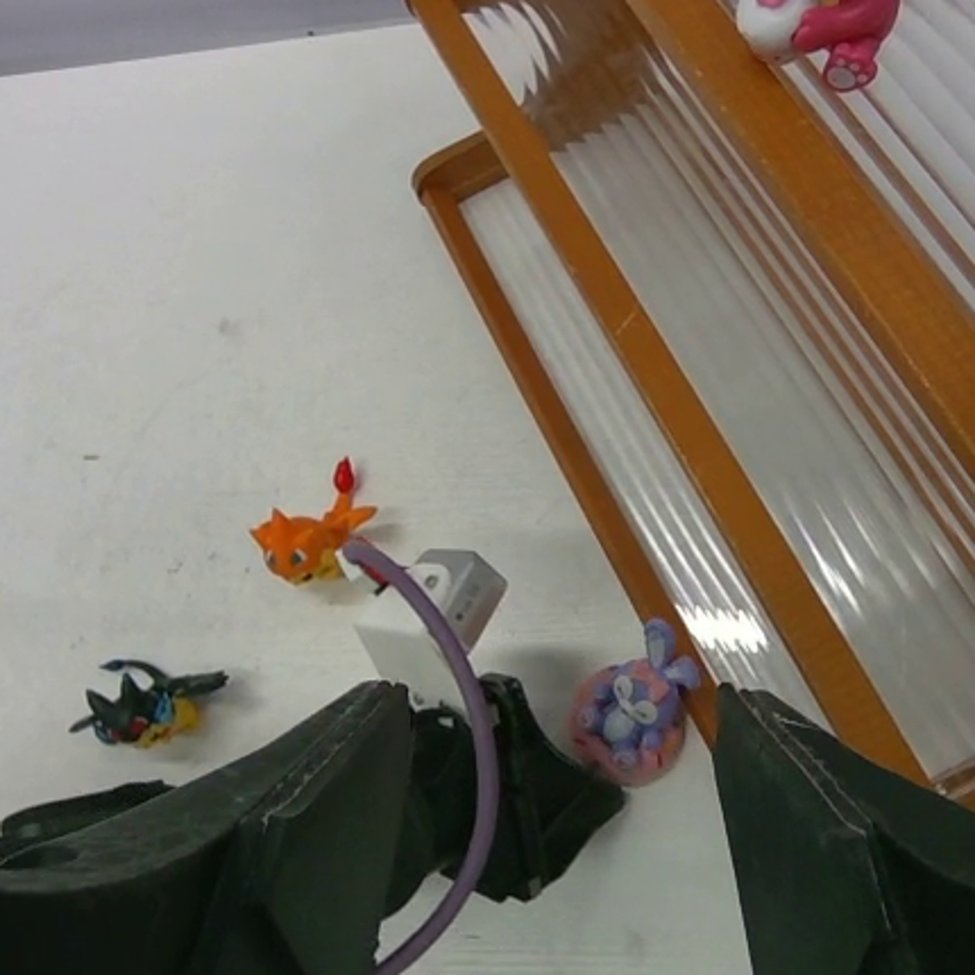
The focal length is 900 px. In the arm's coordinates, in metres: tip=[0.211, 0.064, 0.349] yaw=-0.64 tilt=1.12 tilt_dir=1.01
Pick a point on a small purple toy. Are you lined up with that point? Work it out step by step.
Small purple toy: pixel (629, 735)
Where the gripper would land if it went straight down: (655, 715)
Error right in the image ≈ -0.013 m
Error up in the image ≈ -0.010 m
Image right, in the arm's axes = (cos(yaw), sin(yaw)) = (cos(-0.64), sin(-0.64)) = (0.802, -0.597)
Image up, in the arm's axes = (-sin(yaw), cos(yaw)) = (0.597, 0.802)
Move = error right × image right + error up × image up = -0.013 × (0.802, -0.597) + (-0.010) × (0.597, 0.802) = (-0.016, 0.000) m
Target = tip + move = (0.211, 0.064) + (-0.016, 0.000) = (0.195, 0.064) m
Distance to move = √((-0.016)² + 0.000²) = 0.016 m
Lined up (within 0.02 m)? 0.016 < 0.02, so yes
